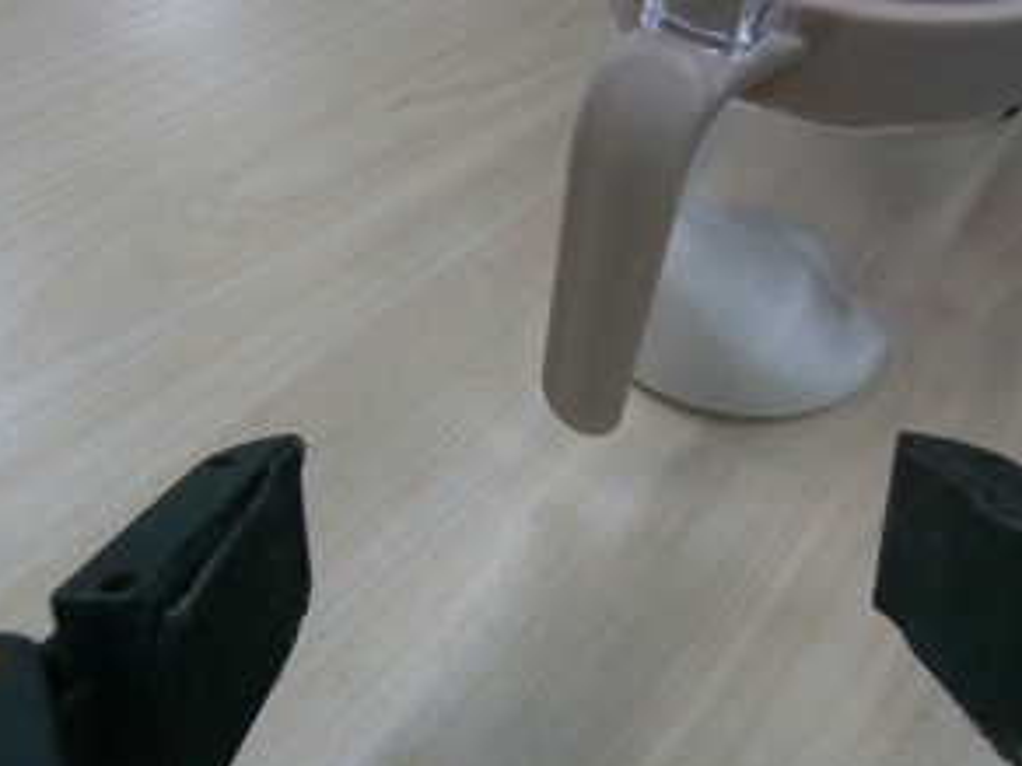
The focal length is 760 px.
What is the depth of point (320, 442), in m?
0.170
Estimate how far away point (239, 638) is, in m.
0.076
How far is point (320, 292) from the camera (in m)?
0.200
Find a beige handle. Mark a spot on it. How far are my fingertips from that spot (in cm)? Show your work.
Where the fingertips would meet: at (600, 470), depth ≈ 11.4 cm
Beige handle: at (663, 89), depth ≈ 10.1 cm
Forward = object depth − fingertip depth = 10.1 − 11.4 = -1.3 cm
Right of the fingertips ≈ 0.7 cm
Down from the fingertips ≈ -5.2 cm
Straight-line distance = √(forward² + right² + down²) = √((-1.3)² + 0.7² + (-5.2)²) = 5.4 cm
